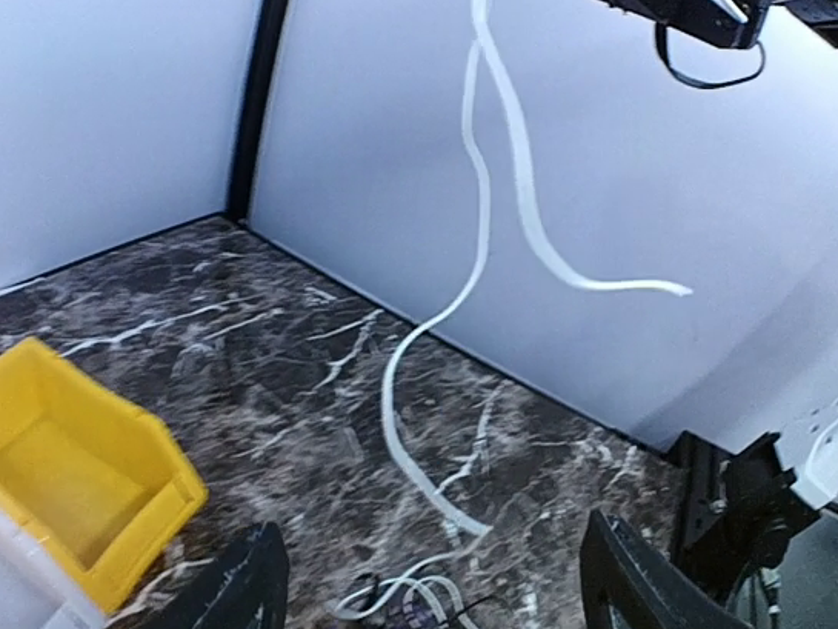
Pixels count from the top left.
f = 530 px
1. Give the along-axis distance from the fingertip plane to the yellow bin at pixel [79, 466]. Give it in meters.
approx. 0.174 meters
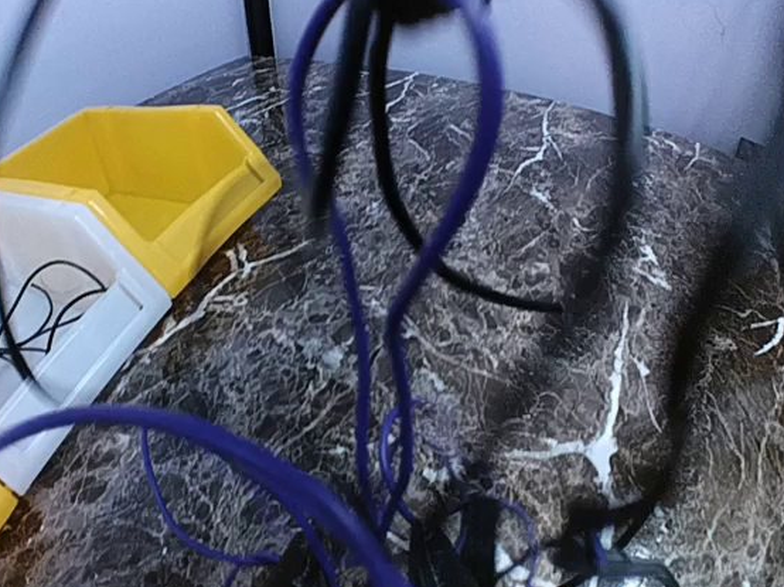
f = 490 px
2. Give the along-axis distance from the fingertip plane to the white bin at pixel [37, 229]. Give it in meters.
approx. 0.155 meters
